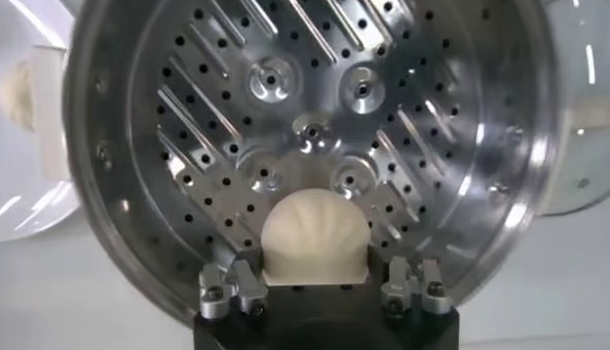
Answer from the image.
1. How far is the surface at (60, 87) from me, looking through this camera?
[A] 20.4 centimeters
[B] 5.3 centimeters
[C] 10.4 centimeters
A
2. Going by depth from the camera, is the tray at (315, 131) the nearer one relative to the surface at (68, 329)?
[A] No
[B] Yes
B
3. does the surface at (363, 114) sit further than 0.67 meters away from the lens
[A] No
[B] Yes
A
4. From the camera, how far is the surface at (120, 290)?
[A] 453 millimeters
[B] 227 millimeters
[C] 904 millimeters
A
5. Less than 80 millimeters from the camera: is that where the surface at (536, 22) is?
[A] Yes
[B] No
B
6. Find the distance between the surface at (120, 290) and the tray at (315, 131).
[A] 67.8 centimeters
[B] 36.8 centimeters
B
